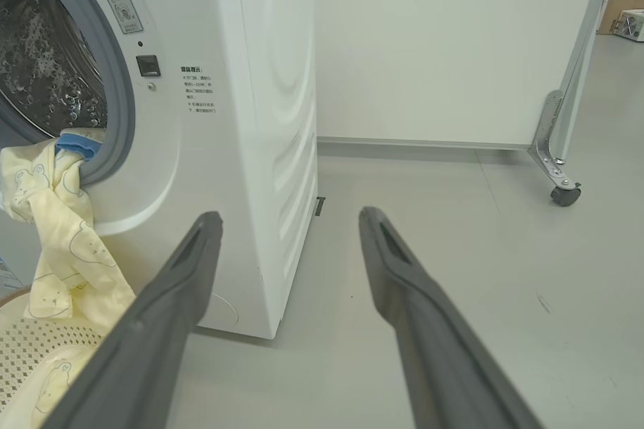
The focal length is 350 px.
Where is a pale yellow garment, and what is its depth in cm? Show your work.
Location: (78, 280)
Endpoints: (47, 141), (81, 313)
Apparent size = sqrt((81 - 47)**2 + (313 - 141)**2) = 175 px
Actual size ~ 25.6 cm
Depth = focal length * actual size / apparent size = 350 * 25.6 / 175 = 51.2 cm
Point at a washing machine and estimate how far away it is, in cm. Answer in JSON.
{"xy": [37, 29], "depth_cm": 60.4}
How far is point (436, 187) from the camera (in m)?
0.927
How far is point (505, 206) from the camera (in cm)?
85.8
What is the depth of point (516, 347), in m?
0.569
